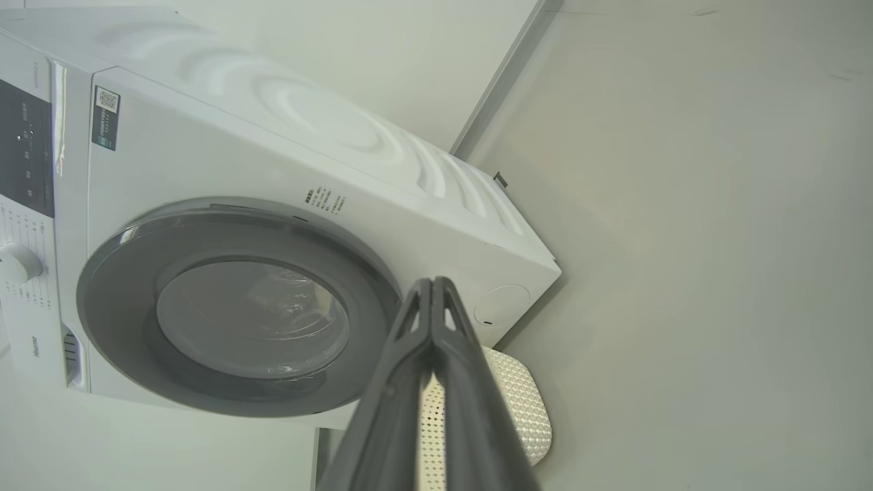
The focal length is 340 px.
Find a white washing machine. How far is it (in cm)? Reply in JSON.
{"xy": [232, 215], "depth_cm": 39.4}
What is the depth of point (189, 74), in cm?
40.8
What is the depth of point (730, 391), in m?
0.362
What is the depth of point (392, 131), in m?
0.671
